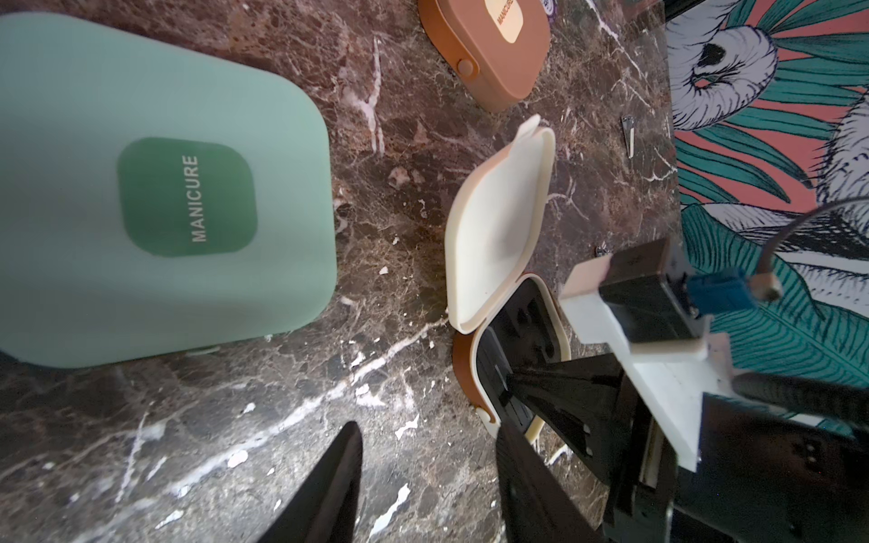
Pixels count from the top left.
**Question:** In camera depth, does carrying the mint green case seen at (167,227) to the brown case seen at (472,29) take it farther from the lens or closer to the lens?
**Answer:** farther

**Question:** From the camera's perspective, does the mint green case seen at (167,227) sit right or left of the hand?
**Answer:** left

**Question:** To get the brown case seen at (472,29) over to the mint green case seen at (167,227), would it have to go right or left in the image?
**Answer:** left

